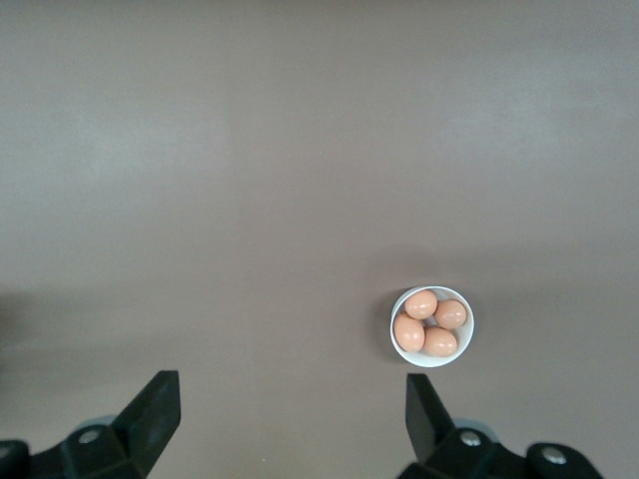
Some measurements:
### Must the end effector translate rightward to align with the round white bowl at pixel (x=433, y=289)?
Yes

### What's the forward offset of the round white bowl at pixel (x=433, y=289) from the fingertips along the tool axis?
38.5 cm

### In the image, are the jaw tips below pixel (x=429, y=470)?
No

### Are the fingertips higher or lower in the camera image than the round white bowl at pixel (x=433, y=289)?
Lower

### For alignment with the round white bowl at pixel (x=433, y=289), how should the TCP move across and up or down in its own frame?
Right 17.5 cm and down 5.6 cm

